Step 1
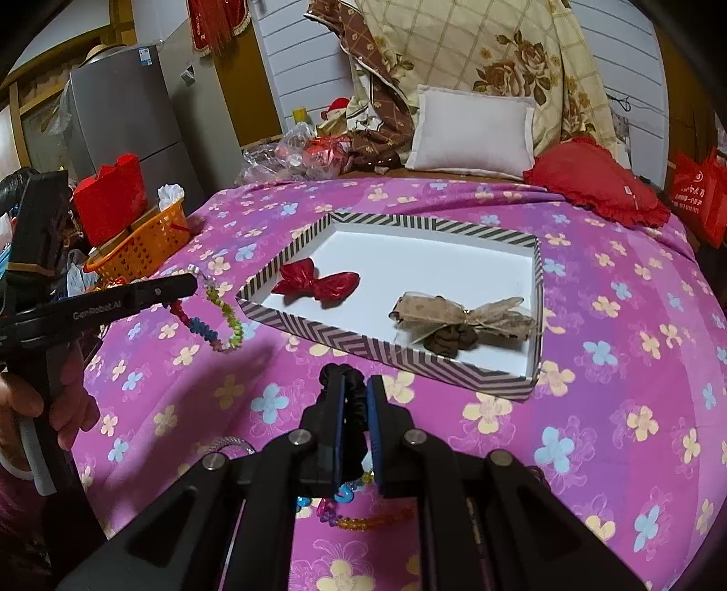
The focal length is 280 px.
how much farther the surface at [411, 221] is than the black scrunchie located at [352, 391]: 10.2 inches
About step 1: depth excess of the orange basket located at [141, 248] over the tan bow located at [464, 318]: 12.0 inches
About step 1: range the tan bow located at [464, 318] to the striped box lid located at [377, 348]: 3.0 inches
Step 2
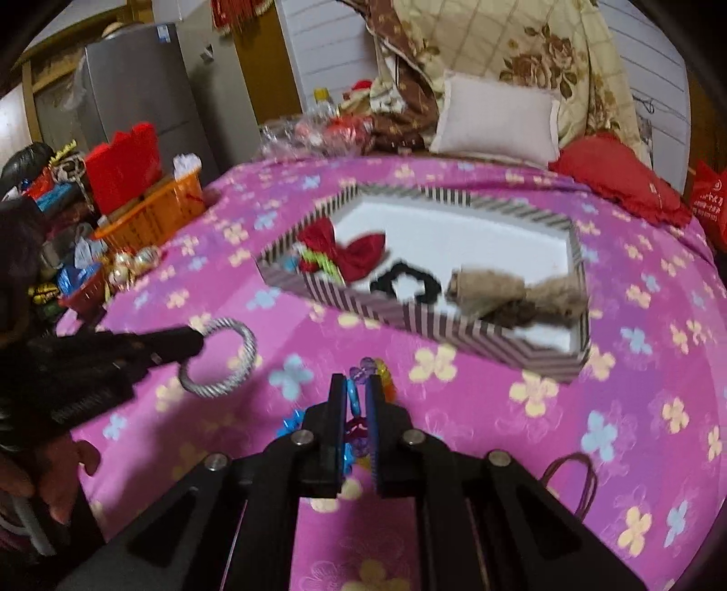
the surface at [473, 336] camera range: 7.3 inches
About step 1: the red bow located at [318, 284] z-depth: 13.0 inches
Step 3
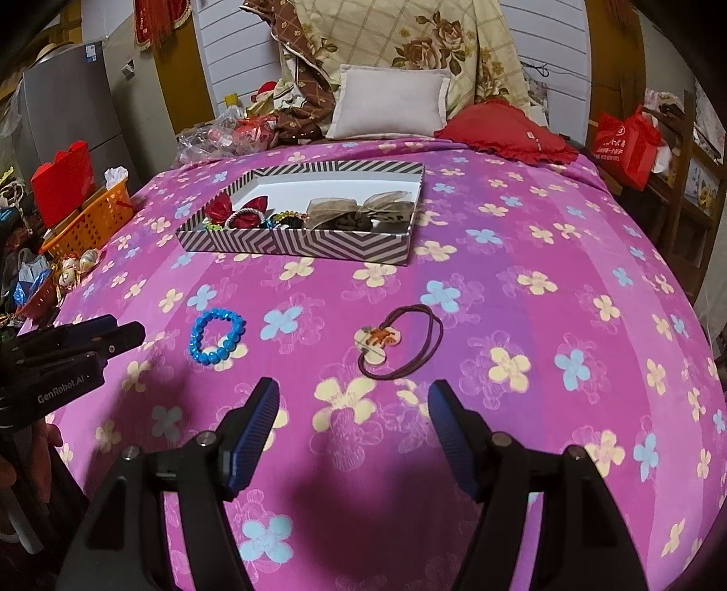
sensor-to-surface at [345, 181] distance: 17.4 inches
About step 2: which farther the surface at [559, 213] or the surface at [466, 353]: the surface at [559, 213]
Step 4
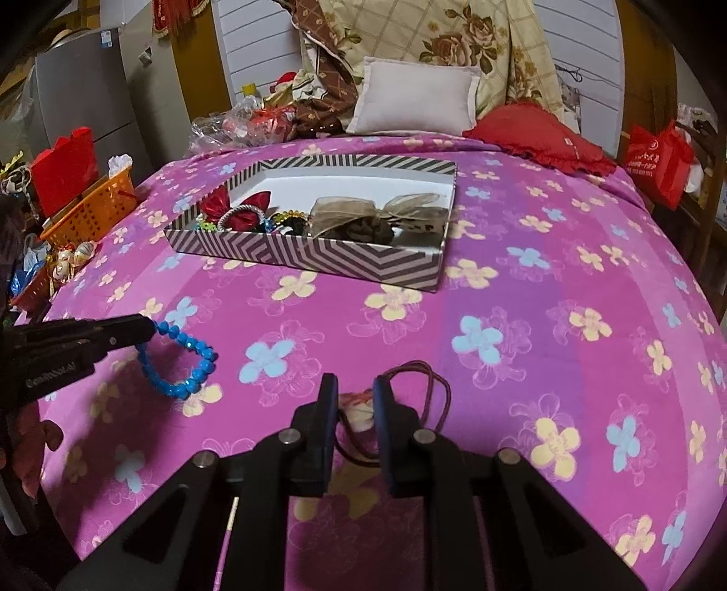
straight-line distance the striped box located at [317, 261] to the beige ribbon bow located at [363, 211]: 2.2 inches
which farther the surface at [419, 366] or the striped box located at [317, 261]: the striped box located at [317, 261]
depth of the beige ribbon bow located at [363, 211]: 8.6 inches
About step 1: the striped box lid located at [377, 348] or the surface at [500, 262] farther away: the surface at [500, 262]
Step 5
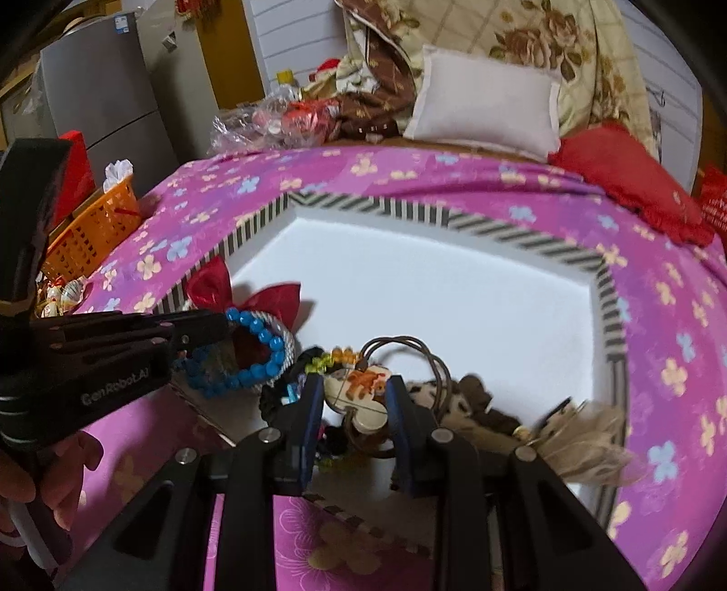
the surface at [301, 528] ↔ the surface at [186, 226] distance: 17.8 inches
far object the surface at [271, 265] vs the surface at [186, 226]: the surface at [186, 226]
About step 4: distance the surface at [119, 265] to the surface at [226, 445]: 15.2 inches
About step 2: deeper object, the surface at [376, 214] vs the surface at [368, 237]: the surface at [376, 214]
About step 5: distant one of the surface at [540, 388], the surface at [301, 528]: the surface at [540, 388]
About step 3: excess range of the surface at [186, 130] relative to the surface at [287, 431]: 23.6 inches
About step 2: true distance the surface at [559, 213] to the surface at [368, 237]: 13.0 inches
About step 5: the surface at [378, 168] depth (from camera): 15.2 inches
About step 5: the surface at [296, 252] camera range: 10.4 inches
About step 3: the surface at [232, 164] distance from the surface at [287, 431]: 31.5 inches
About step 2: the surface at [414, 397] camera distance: 7.5 inches
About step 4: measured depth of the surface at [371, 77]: 28.7 inches
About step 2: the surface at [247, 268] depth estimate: 14.2 inches
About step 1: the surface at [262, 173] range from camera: 33.1 inches
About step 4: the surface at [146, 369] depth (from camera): 6.6 inches
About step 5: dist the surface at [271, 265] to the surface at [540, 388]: 9.7 inches
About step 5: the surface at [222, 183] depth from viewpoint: 19.8 inches
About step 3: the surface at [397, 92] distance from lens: 28.9 inches
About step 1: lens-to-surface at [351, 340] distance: 9.7 inches
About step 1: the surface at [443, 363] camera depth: 8.0 inches
